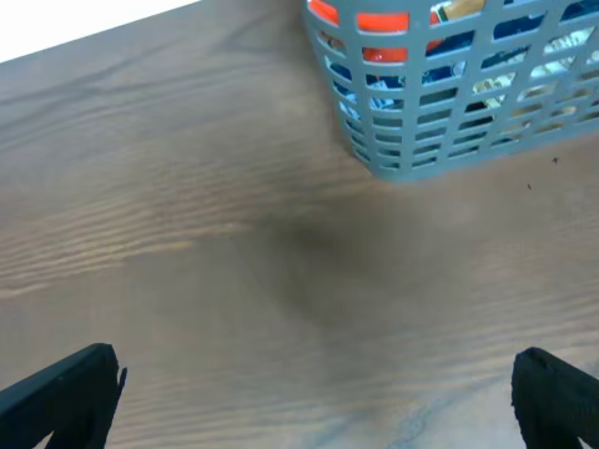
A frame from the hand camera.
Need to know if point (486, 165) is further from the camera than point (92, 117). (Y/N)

N

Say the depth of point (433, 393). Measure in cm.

31.2 centimeters

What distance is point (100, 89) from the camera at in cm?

51.9 centimeters

